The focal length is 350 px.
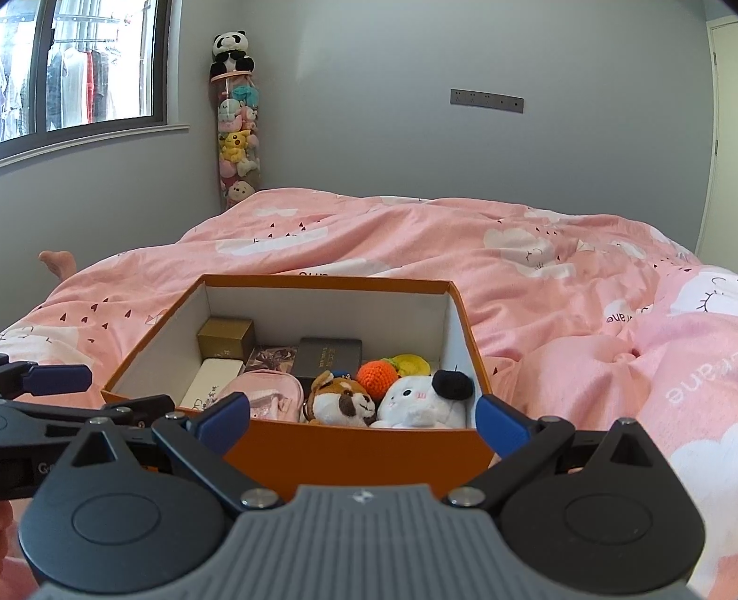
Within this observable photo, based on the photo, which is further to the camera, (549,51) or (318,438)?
(549,51)

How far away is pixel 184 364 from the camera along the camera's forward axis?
0.344 meters

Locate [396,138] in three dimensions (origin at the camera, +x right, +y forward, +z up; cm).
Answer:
(16.3, 191.6, 94.8)

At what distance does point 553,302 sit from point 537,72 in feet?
5.848

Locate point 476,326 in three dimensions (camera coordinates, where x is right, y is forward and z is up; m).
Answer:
(0.151, 0.479, -0.037)

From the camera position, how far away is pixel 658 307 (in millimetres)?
381

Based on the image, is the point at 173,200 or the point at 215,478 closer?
the point at 215,478

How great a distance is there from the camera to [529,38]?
4.812 ft

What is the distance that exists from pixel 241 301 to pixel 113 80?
6.187 ft

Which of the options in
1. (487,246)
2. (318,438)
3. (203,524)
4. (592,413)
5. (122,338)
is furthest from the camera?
(487,246)

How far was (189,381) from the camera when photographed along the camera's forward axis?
35.3cm

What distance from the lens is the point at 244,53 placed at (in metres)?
1.698

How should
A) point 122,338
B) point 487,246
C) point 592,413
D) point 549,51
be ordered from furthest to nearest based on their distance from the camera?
point 549,51 → point 487,246 → point 122,338 → point 592,413

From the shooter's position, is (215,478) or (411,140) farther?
(411,140)

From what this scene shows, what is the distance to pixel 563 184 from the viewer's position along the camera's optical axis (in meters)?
1.786

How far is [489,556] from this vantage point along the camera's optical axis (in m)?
0.039

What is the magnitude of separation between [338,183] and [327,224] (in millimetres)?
1469

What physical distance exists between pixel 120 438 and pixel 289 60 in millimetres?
2362

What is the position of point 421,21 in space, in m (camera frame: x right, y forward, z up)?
(0.312, 1.569, 1.630)

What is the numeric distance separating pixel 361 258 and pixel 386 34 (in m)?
1.840

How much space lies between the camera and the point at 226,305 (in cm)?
40.4

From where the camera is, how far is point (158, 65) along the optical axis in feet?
4.550

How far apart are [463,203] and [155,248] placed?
0.874m
